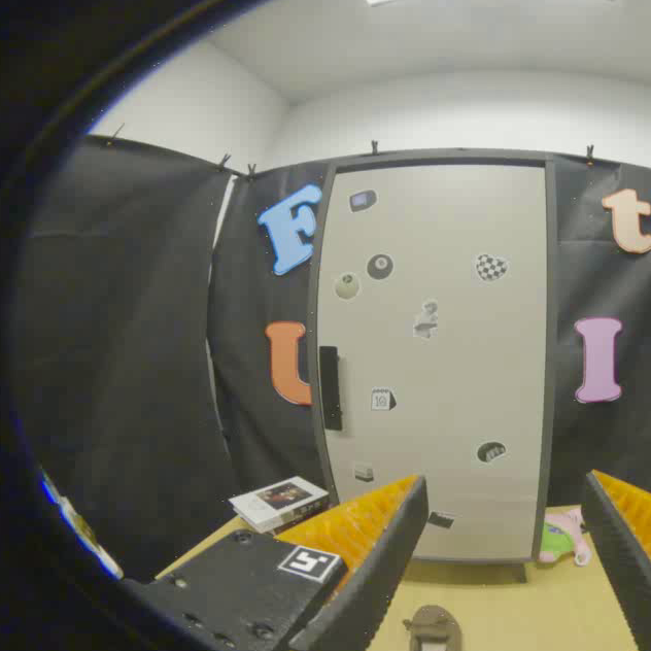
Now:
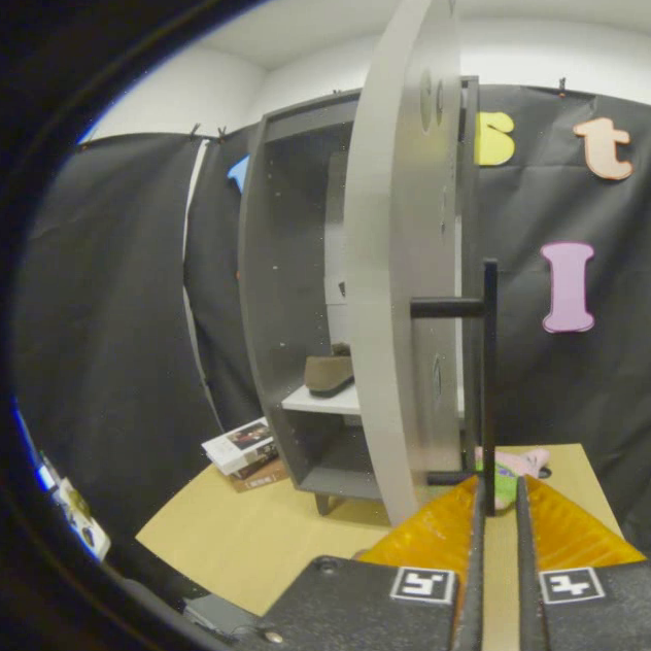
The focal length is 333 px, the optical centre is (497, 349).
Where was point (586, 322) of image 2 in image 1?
[615, 392]
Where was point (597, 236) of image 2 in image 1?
[624, 310]
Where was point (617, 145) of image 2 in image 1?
[640, 218]
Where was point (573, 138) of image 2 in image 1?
[601, 211]
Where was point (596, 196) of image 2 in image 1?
[623, 270]
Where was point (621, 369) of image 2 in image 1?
[645, 431]
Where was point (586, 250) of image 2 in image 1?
[615, 325]
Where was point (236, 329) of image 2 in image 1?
[264, 385]
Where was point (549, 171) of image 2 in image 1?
[581, 246]
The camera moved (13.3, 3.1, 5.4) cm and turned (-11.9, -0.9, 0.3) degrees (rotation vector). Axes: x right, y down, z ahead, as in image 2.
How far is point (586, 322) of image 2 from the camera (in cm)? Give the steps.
Match in image 1: (615, 392)
Lens distortion: too large to triangulate
Estimated depth ≈ 100.5 cm
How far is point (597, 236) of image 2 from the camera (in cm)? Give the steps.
Match in image 1: (624, 310)
Lens distortion: too large to triangulate
Estimated depth ≈ 93.3 cm
